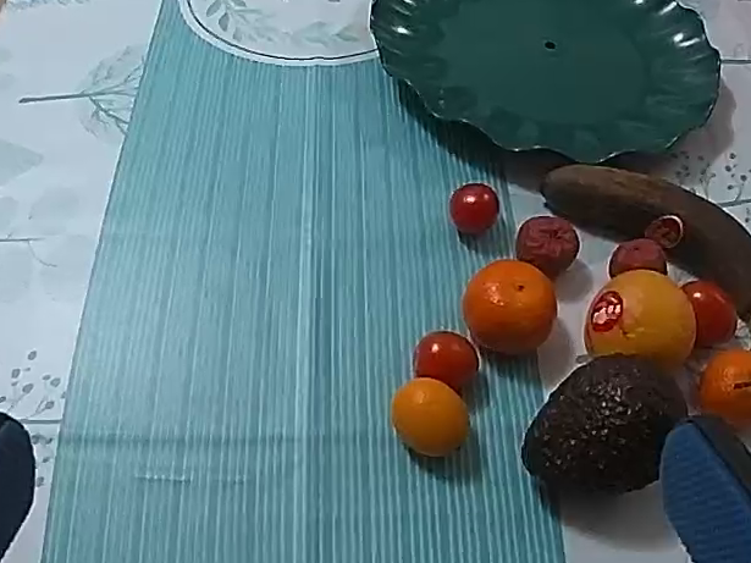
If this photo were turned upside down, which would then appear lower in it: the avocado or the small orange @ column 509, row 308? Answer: The small orange
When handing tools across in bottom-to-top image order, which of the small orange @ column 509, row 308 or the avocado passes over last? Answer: The small orange
